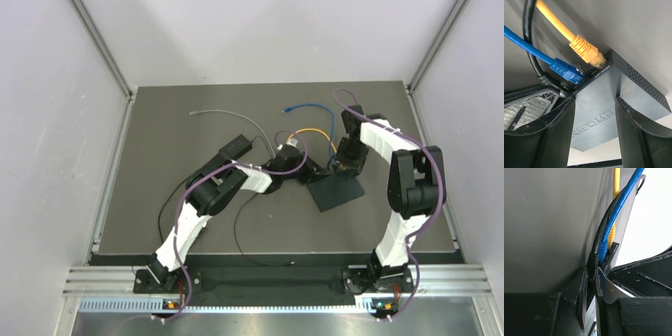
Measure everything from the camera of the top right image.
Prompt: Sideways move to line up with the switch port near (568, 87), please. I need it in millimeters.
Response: I'd say 28 mm left.

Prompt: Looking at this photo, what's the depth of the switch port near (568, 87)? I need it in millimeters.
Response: Depth: 158 mm.

